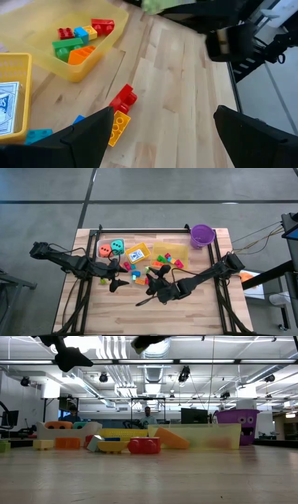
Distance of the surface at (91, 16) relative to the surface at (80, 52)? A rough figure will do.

My estimate is 21 cm.

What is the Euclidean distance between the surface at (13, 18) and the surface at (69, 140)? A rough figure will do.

48 cm

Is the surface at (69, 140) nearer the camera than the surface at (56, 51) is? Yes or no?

yes

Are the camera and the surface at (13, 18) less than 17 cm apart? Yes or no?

no

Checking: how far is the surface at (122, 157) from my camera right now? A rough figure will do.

Approximately 28 cm.

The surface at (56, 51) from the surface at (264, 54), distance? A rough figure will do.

About 81 cm apart.

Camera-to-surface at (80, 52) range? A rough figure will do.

Its depth is about 32 cm.

